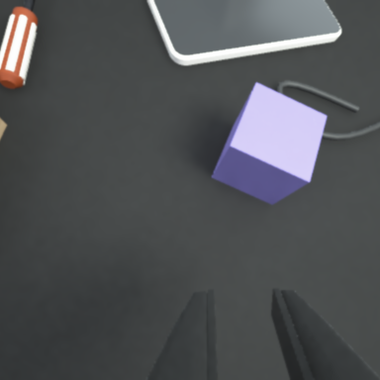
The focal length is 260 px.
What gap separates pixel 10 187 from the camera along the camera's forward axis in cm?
15.0

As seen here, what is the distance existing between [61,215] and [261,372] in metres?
0.137

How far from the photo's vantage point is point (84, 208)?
0.497 ft

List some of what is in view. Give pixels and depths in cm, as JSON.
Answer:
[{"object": "phone", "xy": [241, 27], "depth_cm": 20.2}, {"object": "cube", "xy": [271, 146], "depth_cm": 13.0}, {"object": "screwdriver", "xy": [17, 46], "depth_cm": 16.2}]

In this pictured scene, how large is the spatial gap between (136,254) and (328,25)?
0.242 meters

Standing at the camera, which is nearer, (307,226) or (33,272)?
(33,272)

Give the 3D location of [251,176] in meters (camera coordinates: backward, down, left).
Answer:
(-0.145, -0.007, -0.035)

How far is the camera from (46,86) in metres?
0.172

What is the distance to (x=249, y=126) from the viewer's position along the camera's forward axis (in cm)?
13.2

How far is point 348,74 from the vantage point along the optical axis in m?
0.214

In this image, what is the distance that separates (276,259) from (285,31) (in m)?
0.181

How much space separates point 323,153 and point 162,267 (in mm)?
138

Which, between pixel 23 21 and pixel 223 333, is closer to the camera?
pixel 223 333

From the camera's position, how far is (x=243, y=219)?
6.37 inches

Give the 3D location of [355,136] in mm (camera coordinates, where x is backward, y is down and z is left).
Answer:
(-190, -40, -126)

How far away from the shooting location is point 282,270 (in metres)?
0.155

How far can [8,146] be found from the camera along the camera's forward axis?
15.7 cm
